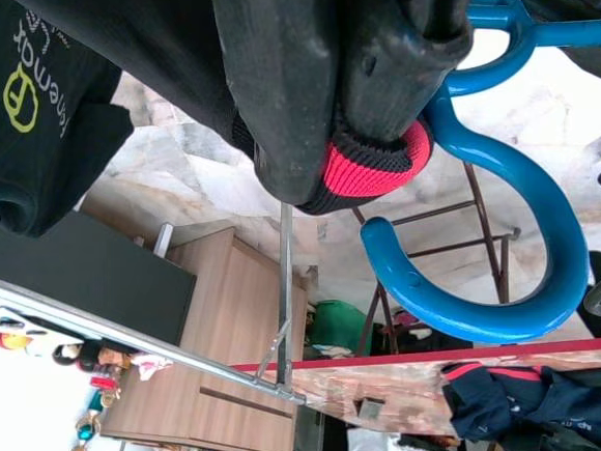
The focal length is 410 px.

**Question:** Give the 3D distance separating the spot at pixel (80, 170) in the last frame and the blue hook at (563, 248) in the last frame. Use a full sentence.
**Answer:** In the real scene, the spot at pixel (80, 170) in the last frame and the blue hook at (563, 248) in the last frame are separated by 64.5 cm, point to point.

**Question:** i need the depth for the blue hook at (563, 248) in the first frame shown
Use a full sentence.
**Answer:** The blue hook at (563, 248) in the first frame shown appears at a camera distance of 9.2 cm.

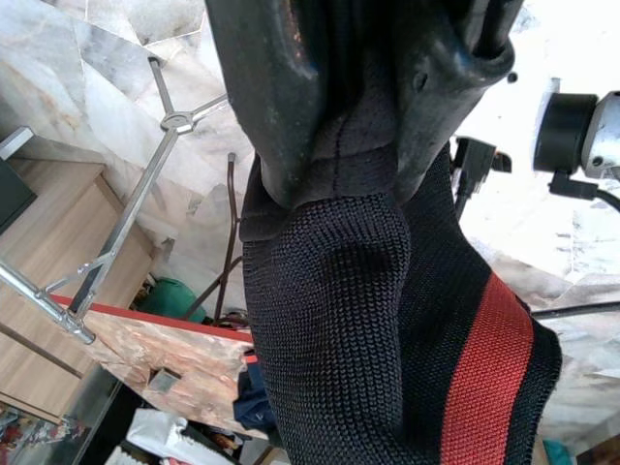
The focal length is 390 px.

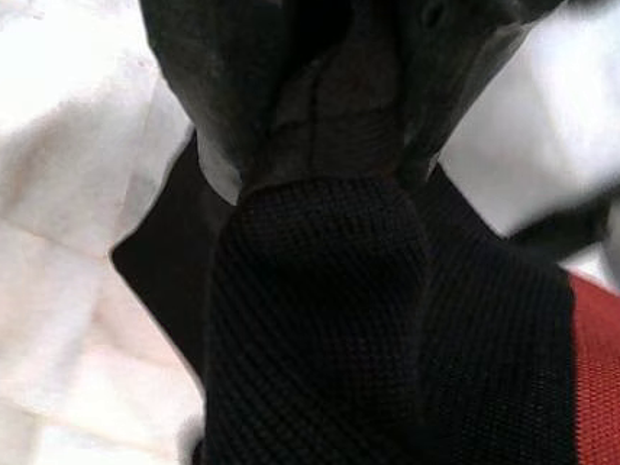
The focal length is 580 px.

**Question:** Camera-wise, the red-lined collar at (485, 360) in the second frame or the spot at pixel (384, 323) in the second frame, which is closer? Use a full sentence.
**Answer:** Of the spot at pixel (384, 323) in the second frame and the red-lined collar at (485, 360) in the second frame, the one nearer the lens is the spot at pixel (384, 323) in the second frame.

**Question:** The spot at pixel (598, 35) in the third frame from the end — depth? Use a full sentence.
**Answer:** The spot at pixel (598, 35) in the third frame from the end has a depth from the camera of 14.5 cm.

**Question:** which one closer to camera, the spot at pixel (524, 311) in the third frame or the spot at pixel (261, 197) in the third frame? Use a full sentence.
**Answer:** Between the spot at pixel (524, 311) in the third frame and the spot at pixel (261, 197) in the third frame, the one closer to the camera is the spot at pixel (261, 197) in the third frame.

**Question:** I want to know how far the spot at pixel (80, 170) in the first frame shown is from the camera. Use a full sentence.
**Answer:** The distance from the camera to the spot at pixel (80, 170) in the first frame shown is 60.2 cm.

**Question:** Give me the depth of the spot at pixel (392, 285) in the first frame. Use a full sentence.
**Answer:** The distance from the camera to the spot at pixel (392, 285) in the first frame is 9.1 cm.

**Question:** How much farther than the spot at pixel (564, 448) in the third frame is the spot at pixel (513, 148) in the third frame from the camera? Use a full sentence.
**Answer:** The spot at pixel (513, 148) in the third frame is more remote from the camera than the spot at pixel (564, 448) in the third frame by 57.3 cm.

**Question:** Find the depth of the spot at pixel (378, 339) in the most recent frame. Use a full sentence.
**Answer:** The scene depth at the spot at pixel (378, 339) in the most recent frame is 6.0 cm.

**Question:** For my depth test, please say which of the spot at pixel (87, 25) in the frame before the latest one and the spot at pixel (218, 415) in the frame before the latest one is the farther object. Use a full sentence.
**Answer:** Of the spot at pixel (87, 25) in the frame before the latest one and the spot at pixel (218, 415) in the frame before the latest one, the more distant from the viewpoint is the spot at pixel (218, 415) in the frame before the latest one.

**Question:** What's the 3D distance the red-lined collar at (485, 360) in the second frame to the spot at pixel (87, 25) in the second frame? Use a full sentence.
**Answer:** Taking depth into account, the red-lined collar at (485, 360) in the second frame and the spot at pixel (87, 25) in the second frame are 133.1 cm apart.

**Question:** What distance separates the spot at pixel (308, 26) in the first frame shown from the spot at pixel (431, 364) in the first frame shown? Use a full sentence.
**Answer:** The estimated distance from the spot at pixel (431, 364) in the first frame shown to the spot at pixel (308, 26) in the first frame shown is 92.2 cm.

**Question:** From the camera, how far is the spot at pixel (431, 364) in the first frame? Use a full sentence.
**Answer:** From where the picture was taken, the spot at pixel (431, 364) in the first frame is about 87.8 cm away.

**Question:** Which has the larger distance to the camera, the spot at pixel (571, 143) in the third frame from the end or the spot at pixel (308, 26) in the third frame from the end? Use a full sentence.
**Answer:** Of the spot at pixel (571, 143) in the third frame from the end and the spot at pixel (308, 26) in the third frame from the end, the more distant from the viewpoint is the spot at pixel (571, 143) in the third frame from the end.

